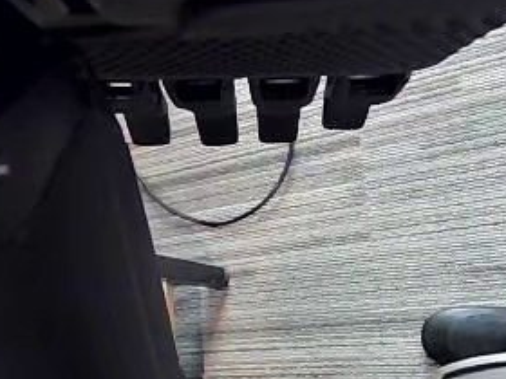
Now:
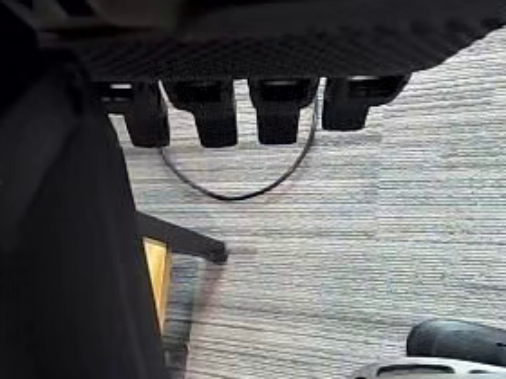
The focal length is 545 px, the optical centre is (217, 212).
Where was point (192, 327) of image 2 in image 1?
[205, 357]
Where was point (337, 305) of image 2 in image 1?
[345, 311]
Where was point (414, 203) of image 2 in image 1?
[403, 197]
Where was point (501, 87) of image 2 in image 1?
[466, 72]
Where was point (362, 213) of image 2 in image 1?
[354, 217]
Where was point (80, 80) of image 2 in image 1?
on the gripper
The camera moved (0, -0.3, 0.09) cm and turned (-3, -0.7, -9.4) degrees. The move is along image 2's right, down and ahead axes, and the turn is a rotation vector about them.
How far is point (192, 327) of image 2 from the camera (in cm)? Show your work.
In image 1: (205, 357)
Lens distortion: small
With the camera's turn undone = (205, 357) rotated by (3, 0.7, 9.4) degrees = (191, 324)
Disparity in y = 324 - 327 = -3 px, too small to triangulate
Estimated depth: about 69.6 cm
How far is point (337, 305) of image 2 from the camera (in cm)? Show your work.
In image 1: (345, 311)
Lens distortion: small
With the camera's turn undone = (345, 311) rotated by (3, 0.7, 9.4) degrees = (335, 302)
Disparity in y = 302 - 305 = -3 px, too small to triangulate
Estimated depth: about 61.7 cm
